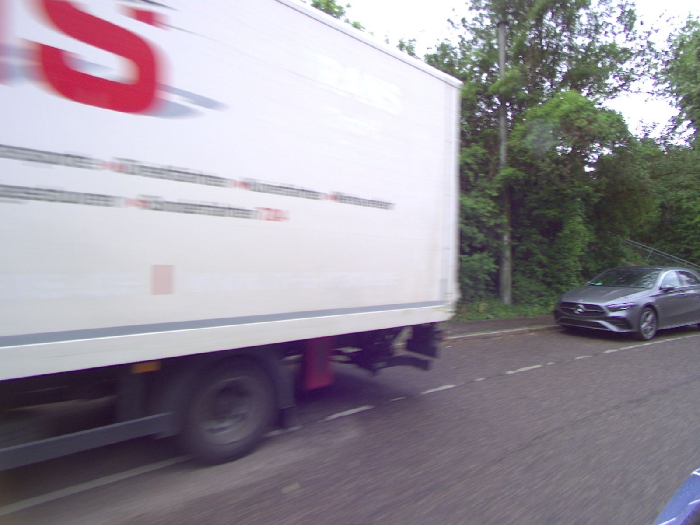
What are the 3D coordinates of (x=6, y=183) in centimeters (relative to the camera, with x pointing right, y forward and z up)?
(-169, 217, 38)

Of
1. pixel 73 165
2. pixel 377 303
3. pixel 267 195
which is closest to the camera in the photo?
pixel 73 165

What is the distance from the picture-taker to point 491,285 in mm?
14133

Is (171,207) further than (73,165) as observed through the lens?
Yes

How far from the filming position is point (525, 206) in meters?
13.2

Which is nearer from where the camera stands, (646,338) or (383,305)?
(383,305)

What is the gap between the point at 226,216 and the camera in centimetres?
296

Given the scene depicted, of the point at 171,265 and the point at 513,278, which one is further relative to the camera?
the point at 513,278

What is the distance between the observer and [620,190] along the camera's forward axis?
14.1 meters

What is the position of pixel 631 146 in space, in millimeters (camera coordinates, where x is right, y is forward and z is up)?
(7741, 11740, 3062)

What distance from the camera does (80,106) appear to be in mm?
2381

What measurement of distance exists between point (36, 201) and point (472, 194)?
1111 cm

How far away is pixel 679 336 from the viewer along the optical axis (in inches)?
341

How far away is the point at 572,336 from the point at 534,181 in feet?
25.6

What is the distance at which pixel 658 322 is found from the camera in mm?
8566

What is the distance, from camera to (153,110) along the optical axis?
2.63 metres

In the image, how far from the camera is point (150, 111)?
2.63m

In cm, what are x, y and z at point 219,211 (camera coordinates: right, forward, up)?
(-86, 289, 33)

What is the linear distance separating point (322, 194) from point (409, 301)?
141cm

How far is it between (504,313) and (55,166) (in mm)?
11181

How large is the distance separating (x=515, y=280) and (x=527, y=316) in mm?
2163

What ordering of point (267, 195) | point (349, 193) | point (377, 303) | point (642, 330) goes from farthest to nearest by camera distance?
point (642, 330), point (377, 303), point (349, 193), point (267, 195)

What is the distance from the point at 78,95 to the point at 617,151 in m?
13.2
